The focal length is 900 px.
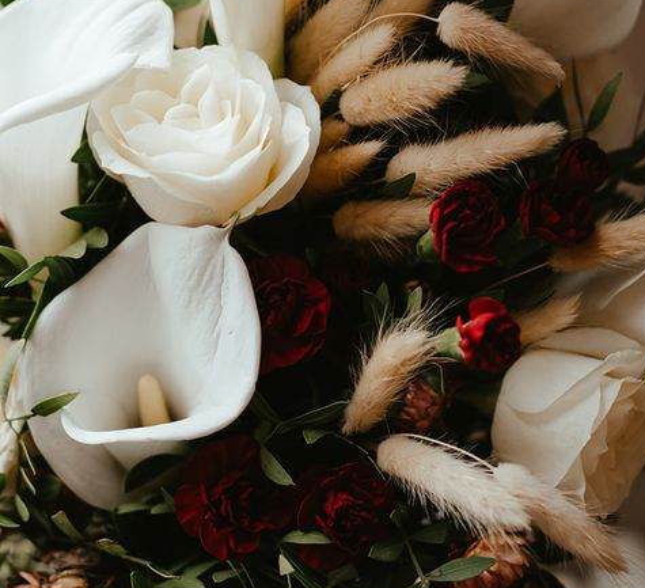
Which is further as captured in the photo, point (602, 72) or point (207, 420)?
point (602, 72)

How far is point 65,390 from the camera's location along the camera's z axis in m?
0.45

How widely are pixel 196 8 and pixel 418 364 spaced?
0.88 feet

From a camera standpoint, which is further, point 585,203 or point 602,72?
point 602,72

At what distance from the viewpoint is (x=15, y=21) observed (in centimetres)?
43

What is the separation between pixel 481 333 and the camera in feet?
1.35

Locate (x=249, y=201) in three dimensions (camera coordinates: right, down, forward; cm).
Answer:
(-4, -5, 44)

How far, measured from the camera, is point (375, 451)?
0.47 meters

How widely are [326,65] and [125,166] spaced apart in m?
0.12

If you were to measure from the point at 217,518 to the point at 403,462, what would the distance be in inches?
3.7

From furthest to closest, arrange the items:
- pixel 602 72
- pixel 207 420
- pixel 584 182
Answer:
1. pixel 602 72
2. pixel 584 182
3. pixel 207 420

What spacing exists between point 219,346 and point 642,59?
543mm

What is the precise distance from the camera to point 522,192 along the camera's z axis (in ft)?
1.66

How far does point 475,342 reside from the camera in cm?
41

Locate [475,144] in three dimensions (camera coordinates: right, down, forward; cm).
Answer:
(7, -7, 44)

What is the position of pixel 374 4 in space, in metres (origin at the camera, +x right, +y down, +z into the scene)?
(0.03, -0.16, 0.50)

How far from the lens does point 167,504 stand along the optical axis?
456 mm

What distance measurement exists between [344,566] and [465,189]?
7.9 inches

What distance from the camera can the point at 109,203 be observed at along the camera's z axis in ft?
1.59

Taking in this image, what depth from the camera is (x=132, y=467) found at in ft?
1.55

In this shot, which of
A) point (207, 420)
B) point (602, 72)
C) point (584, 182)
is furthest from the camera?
point (602, 72)

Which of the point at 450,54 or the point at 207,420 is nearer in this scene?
the point at 207,420

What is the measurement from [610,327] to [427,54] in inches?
7.2
